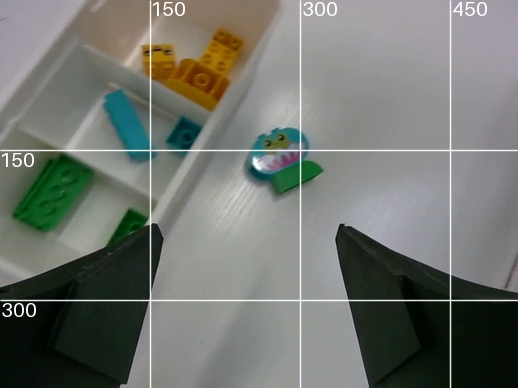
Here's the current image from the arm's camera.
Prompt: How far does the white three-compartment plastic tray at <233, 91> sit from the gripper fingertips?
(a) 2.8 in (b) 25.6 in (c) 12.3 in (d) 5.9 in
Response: d

